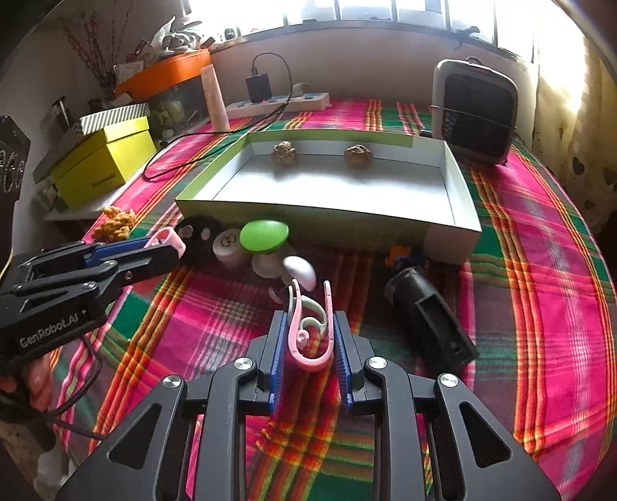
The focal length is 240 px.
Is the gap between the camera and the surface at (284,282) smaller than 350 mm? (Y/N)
Y.
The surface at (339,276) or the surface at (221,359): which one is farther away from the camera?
The surface at (339,276).
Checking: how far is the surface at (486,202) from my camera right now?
Around 187 mm.
